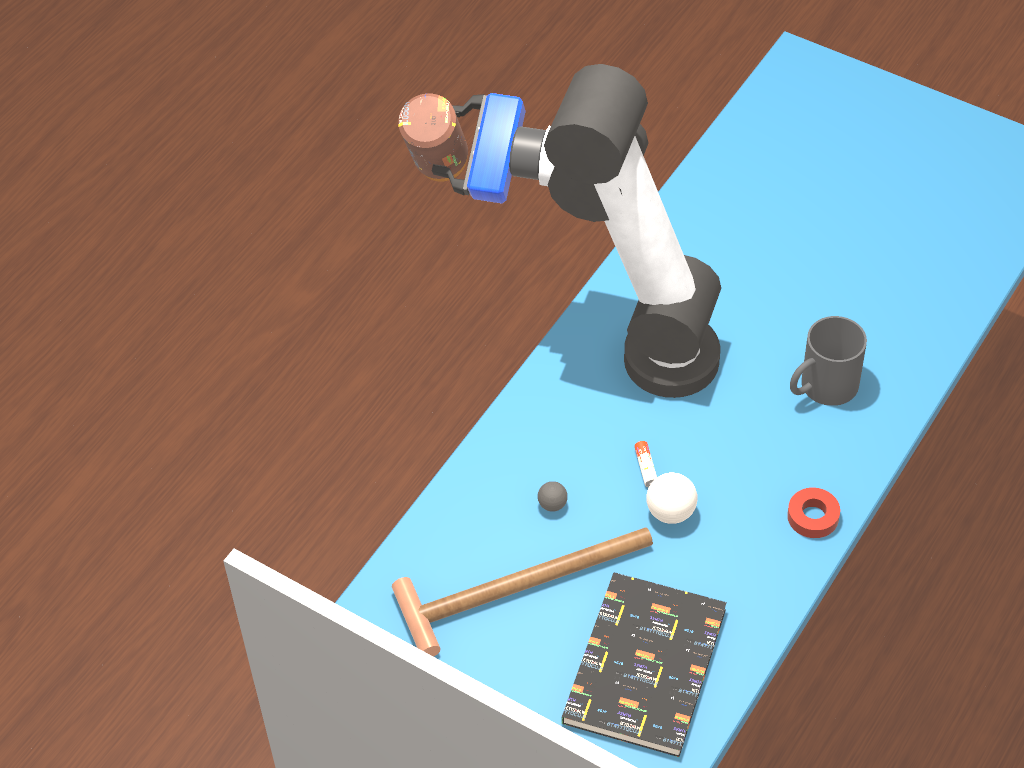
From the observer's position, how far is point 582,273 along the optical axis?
407.2 cm

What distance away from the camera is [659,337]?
277.3 centimetres

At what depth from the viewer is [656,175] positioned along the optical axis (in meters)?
4.23

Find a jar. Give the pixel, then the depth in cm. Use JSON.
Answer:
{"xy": [433, 135], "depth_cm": 262.3}

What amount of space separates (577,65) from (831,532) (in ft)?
6.39

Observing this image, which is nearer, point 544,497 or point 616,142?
point 616,142

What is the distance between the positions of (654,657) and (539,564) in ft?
0.65

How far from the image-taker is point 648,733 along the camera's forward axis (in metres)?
2.52

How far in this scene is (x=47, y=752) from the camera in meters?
3.46

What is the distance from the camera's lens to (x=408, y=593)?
8.674ft

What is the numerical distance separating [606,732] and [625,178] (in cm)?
68.7

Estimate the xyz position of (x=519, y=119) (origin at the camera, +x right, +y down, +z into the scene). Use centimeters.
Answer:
(1.0, -34.2, 267.6)

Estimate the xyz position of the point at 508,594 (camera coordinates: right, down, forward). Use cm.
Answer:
(-0.4, 27.0, 265.6)

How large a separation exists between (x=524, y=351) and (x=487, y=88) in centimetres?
71.9

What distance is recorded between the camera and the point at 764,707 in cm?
347.6

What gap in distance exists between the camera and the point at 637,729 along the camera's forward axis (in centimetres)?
252.6

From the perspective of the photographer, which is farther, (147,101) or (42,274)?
(147,101)

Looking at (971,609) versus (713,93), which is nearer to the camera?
(971,609)
